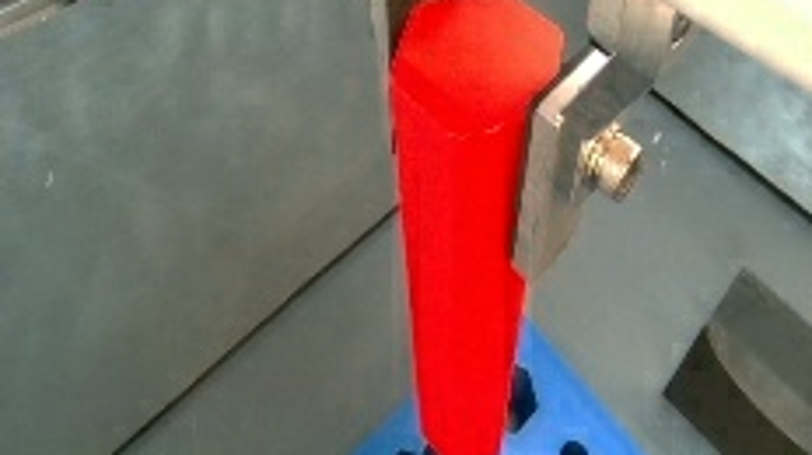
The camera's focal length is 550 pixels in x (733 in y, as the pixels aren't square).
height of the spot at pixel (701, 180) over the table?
about 0 millimetres
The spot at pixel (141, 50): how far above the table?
about 142 millimetres
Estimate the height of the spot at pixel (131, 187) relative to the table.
about 98 millimetres
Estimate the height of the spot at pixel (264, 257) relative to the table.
about 34 millimetres
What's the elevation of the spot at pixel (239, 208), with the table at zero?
about 64 millimetres
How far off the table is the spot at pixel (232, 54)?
about 122 millimetres
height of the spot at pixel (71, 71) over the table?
about 148 millimetres
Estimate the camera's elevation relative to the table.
about 380 millimetres
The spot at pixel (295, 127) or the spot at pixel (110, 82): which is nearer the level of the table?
the spot at pixel (295, 127)
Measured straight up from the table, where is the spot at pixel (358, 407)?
about 0 millimetres
